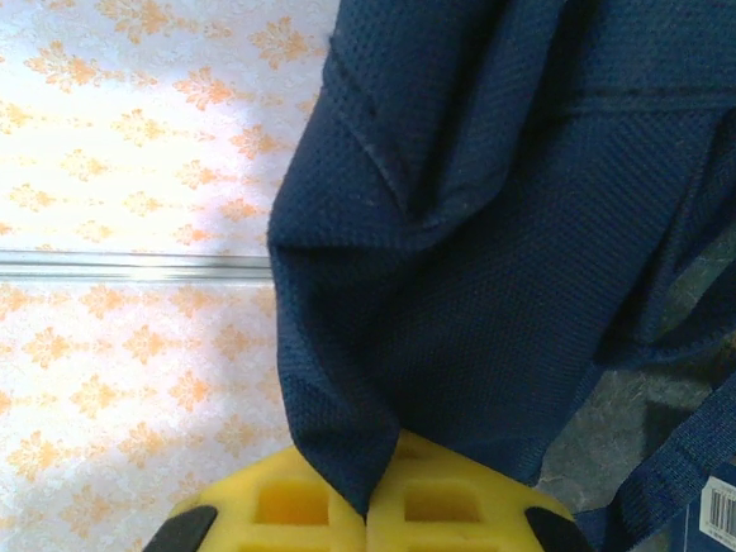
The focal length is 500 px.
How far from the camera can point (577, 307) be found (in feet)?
0.297

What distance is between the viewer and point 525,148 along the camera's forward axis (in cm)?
7.8

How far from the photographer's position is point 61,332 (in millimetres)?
688

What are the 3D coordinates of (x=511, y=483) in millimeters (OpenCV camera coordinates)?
(20, 29, 70)

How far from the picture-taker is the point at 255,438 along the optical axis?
0.723 meters

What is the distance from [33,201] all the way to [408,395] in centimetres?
67.2

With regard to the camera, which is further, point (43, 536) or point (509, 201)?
point (43, 536)

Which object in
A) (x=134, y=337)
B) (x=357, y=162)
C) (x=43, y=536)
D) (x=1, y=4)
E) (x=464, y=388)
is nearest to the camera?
(x=357, y=162)

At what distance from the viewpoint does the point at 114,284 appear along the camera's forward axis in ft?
2.437

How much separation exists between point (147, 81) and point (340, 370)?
0.497 metres

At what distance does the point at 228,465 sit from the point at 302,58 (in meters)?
0.540

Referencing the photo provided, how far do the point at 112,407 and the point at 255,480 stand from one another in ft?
2.308

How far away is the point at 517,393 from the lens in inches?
3.83

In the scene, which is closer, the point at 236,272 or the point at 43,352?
the point at 43,352

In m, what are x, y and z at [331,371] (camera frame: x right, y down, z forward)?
(-0.005, 0.013, 0.065)

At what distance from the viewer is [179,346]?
2.426ft

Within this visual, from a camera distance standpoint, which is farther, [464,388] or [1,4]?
[1,4]

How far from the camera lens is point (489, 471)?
2.88 inches

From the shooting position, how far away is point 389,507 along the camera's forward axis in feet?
0.212

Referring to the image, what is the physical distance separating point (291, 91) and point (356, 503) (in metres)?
0.505

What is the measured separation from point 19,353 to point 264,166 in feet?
1.363

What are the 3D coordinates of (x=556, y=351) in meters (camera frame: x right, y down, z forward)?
(0.036, 0.014, 0.095)

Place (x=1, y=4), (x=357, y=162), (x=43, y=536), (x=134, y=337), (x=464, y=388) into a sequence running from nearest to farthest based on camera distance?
(x=357, y=162), (x=464, y=388), (x=1, y=4), (x=43, y=536), (x=134, y=337)
